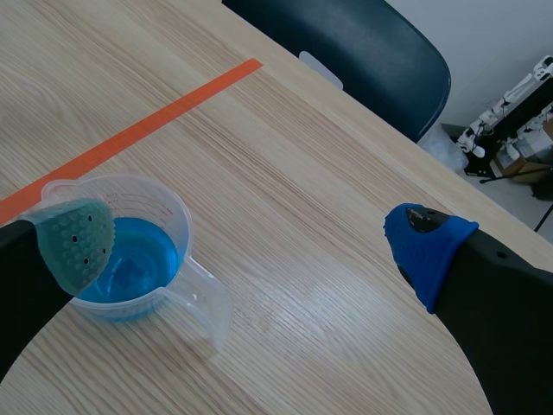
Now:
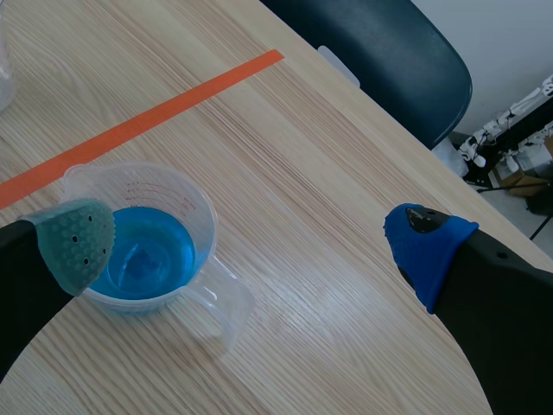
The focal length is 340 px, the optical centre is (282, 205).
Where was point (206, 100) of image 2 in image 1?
[186, 112]
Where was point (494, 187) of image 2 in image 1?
[497, 176]
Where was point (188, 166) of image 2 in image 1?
[172, 176]
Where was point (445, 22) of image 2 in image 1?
[429, 17]
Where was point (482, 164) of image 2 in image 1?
[482, 155]
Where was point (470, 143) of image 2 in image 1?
[468, 135]
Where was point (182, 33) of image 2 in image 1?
[161, 50]
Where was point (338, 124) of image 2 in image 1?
[319, 125]
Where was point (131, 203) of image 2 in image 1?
[112, 214]
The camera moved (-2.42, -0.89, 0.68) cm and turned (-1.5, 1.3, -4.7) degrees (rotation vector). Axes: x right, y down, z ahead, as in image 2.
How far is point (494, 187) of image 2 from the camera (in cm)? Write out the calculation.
Match in image 1: (497, 176)
Lens distortion: small
Corrected for the turn = (497, 176) rotated by (1.5, -1.3, 4.7) degrees = (489, 185)
Disparity in x = 489 − 494 = -5 px, too small to triangulate
Estimated depth ≈ 164.5 cm
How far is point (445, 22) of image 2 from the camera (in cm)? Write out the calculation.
Match in image 1: (429, 17)
Lens distortion: small
Corrected for the turn = (429, 17) rotated by (1.5, -1.3, 4.7) degrees = (437, 20)
Disparity in x = 437 − 445 = -8 px, too small to triangulate
Estimated depth ≈ 114.4 cm
